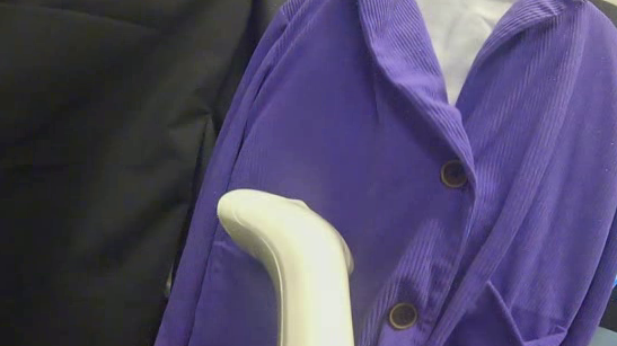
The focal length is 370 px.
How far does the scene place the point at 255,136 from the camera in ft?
1.105

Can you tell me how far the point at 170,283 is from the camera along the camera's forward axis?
0.839 metres

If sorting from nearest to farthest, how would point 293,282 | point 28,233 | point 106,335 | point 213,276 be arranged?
point 293,282 < point 213,276 < point 28,233 < point 106,335

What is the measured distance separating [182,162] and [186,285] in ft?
1.749

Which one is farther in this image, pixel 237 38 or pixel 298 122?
pixel 237 38

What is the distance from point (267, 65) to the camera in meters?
0.360

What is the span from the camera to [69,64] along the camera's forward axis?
2.015ft

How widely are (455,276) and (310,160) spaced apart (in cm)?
15.7

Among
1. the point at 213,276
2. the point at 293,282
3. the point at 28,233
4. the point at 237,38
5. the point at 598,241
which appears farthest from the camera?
the point at 237,38

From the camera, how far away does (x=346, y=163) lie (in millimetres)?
297

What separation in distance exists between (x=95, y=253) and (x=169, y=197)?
0.230 meters

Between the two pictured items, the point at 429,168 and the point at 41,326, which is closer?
the point at 429,168

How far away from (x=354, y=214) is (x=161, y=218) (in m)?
0.661

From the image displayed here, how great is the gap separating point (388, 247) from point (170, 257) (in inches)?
27.48

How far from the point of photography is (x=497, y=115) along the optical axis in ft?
0.870

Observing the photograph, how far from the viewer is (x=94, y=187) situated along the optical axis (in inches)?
27.93

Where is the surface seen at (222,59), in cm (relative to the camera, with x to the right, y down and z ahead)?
(-21.3, -33.9, 88.8)

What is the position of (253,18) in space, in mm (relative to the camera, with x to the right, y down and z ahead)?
(-146, -486, 916)

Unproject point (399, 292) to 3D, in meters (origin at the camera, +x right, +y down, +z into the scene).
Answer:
(0.068, 0.100, 0.254)

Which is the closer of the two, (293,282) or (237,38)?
(293,282)

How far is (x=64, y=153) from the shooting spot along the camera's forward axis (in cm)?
65.2

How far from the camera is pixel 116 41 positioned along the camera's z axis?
683 mm

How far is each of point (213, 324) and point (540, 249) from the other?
0.993ft
